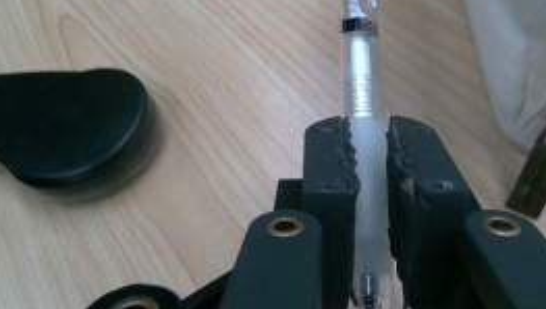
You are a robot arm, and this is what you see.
[request] Work out how far the point at (x=36, y=210) is from the camera's viewpoint. Reply in plain English.
[reply] The photo places the point at (x=36, y=210) at a depth of 6.4 inches.
[request] Which lies at the greater depth: the point at (x=449, y=245) or the point at (x=270, y=191)? Reply in plain English.
[reply] Ranking the point at (x=449, y=245) and the point at (x=270, y=191) by depth, the farther comes out as the point at (x=270, y=191).
[request] Find the distance between the point at (x=36, y=210) and the point at (x=270, y=191). Reply in plain English.
[reply] The point at (x=36, y=210) and the point at (x=270, y=191) are 3.1 inches apart.
[request] Is it more than 1 inch from the camera to the point at (x=206, y=301)?
[reply] Yes.
[request] At what distance from the camera does the point at (x=7, y=229) appear? Reply in plain English.
[reply] The point at (x=7, y=229) has a depth from the camera of 6.3 inches.
[request] What's the 3D distance the point at (x=206, y=301) to the point at (x=88, y=42)? Reply in plain English.
[reply] The point at (x=88, y=42) lies at a distance from the point at (x=206, y=301) of about 6.8 inches.
[request] Range to the point at (x=231, y=225)? Reply in plain English.
[reply] The point at (x=231, y=225) has a depth from the camera of 5.7 inches.
